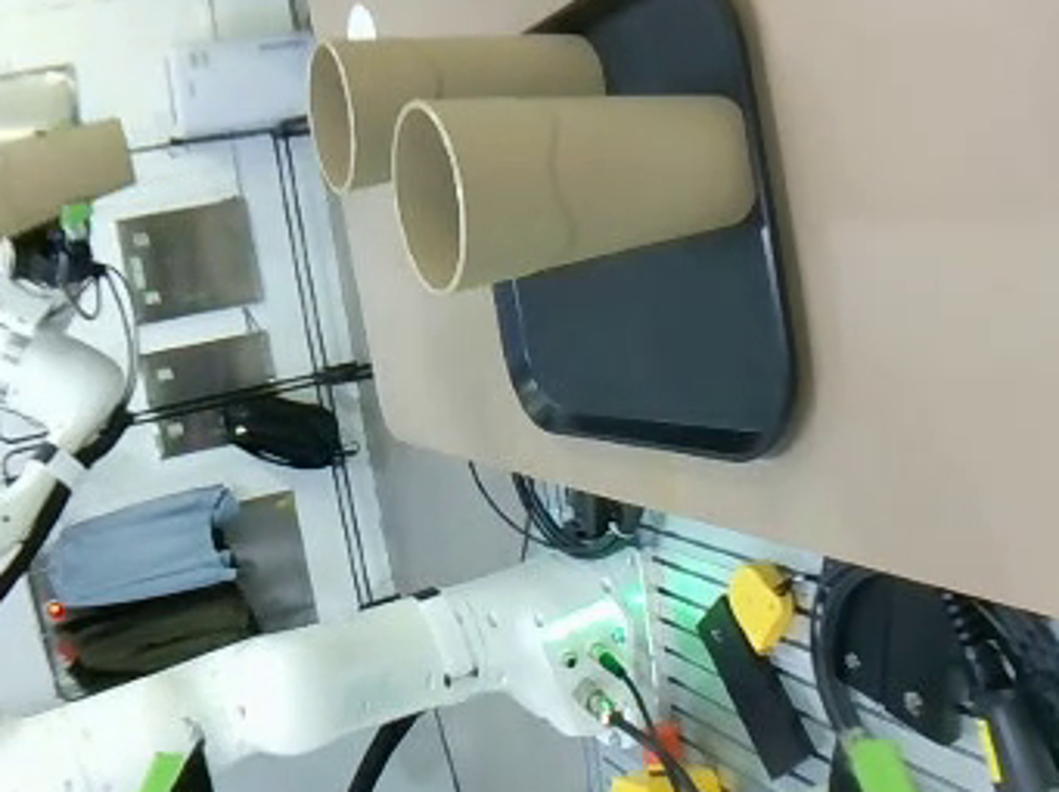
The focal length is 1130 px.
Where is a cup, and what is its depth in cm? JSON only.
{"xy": [517, 187], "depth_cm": 45.7}
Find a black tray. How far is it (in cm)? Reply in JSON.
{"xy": [656, 349], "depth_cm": 64.8}
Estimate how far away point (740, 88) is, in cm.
50.1
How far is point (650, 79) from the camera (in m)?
0.581
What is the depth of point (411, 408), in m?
1.110
